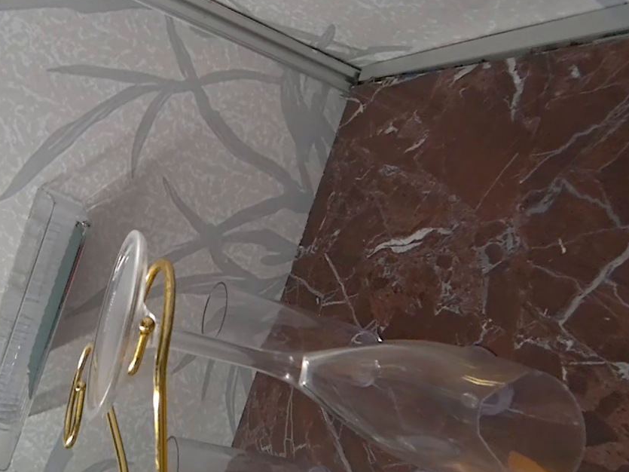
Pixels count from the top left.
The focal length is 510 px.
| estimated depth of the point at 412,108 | 669 mm. |
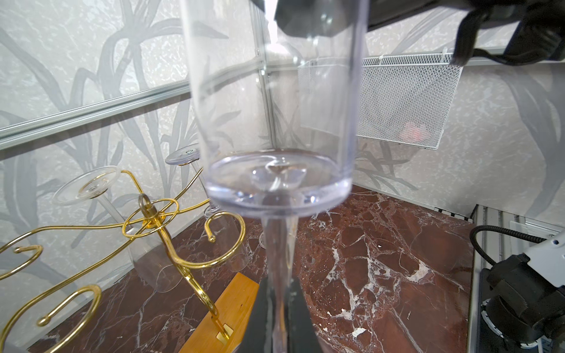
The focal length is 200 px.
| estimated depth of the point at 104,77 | 456 mm. |
